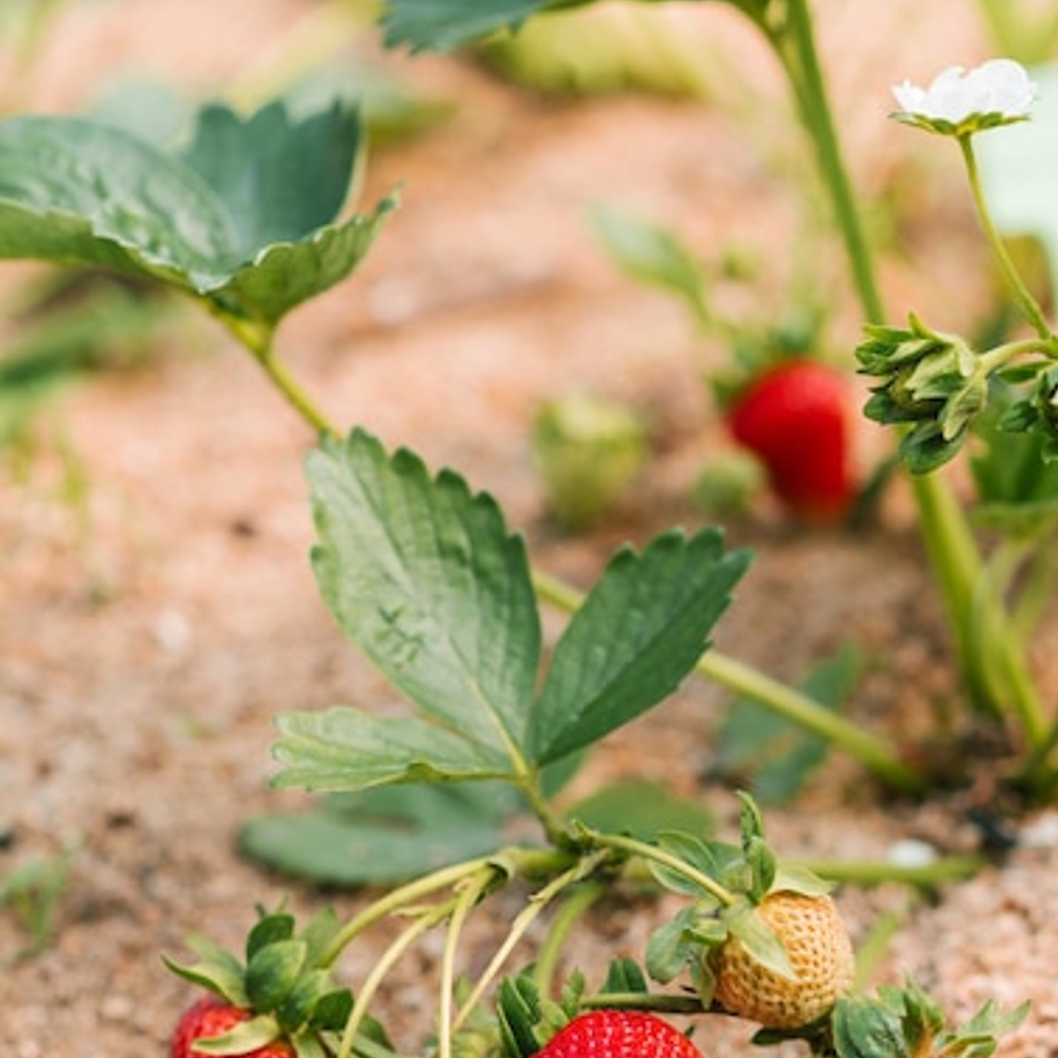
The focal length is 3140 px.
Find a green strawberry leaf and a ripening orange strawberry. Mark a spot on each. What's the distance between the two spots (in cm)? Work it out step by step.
Green strawberry leaf: at (430, 590), depth ≈ 51.4 cm
Ripening orange strawberry: at (806, 963), depth ≈ 45.1 cm
Gap across the image ≈ 8.2 cm
Depth gap = 51.4 − 45.1 = 6.3 cm
Distance = √(gap across the image² + depth gap²) = √(8.2² + 6.3²) = 10.3 cm
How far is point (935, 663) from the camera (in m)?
0.653
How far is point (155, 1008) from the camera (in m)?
0.569
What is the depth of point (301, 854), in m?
0.588
